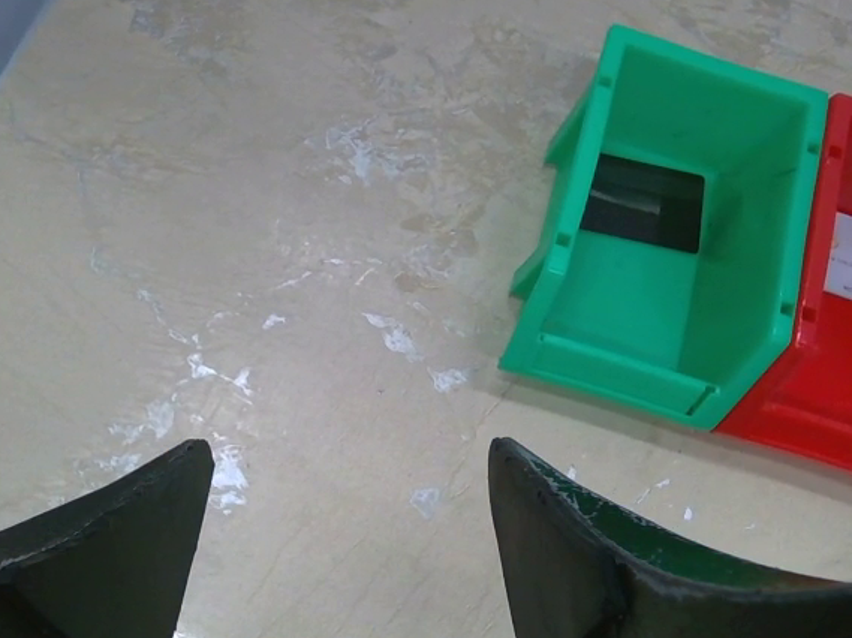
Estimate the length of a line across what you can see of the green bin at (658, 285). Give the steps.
Actual size ≈ 18.4 cm
Edge pixels: (622, 401), (723, 61)
Apparent size = √((723 - 622)² + (401 - 61)²) = 355 px
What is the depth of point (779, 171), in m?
0.304
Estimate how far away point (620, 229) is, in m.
0.357
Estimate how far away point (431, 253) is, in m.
0.351
